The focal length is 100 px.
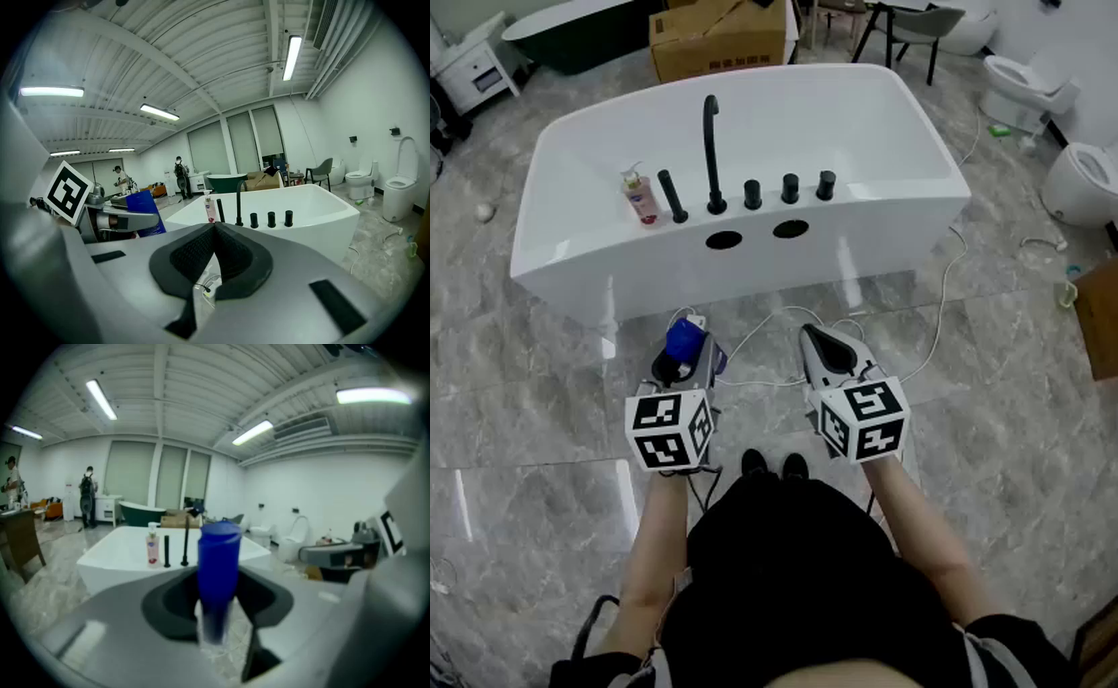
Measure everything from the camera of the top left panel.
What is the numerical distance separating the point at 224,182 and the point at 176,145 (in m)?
2.796

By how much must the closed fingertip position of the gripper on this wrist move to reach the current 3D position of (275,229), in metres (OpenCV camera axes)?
(0.336, 0.250, 0.369)

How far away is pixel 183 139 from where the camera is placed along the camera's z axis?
4.060m

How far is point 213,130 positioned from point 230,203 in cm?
317.3

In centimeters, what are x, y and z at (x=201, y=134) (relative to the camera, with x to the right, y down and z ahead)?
(-56.6, -151.3, 379.8)

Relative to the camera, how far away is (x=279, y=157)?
2.893m

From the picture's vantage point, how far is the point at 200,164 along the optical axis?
401.2 cm

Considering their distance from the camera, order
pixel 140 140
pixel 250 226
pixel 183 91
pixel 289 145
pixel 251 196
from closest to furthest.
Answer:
pixel 250 226 → pixel 251 196 → pixel 183 91 → pixel 289 145 → pixel 140 140

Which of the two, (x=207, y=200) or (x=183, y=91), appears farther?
(x=183, y=91)

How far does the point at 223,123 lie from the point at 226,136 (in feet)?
1.545

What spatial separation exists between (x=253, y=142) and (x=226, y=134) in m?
0.944

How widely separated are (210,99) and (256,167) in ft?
8.205

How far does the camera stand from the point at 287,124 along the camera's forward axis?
2536mm

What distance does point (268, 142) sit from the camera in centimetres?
295.3

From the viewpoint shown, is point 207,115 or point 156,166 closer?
point 207,115

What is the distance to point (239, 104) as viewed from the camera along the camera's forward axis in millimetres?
2823

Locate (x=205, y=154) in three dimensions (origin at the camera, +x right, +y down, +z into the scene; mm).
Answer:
(-405, -748, 3865)

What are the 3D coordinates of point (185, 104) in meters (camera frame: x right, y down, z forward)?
(-0.882, -1.990, 2.545)

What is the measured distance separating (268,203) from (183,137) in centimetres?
408.7

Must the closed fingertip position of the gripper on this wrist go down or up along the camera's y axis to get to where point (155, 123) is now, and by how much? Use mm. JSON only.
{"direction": "up", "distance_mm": 1518}

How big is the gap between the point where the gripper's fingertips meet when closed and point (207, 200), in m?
0.539

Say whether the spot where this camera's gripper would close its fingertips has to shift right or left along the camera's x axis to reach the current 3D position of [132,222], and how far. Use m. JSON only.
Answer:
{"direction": "left", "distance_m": 0.122}

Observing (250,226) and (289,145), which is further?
(289,145)

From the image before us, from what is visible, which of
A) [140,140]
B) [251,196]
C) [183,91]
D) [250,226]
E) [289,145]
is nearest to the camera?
[250,226]

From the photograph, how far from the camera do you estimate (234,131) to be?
130.80 inches

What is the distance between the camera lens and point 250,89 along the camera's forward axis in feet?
7.697

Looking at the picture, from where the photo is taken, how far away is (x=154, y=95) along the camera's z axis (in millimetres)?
1813
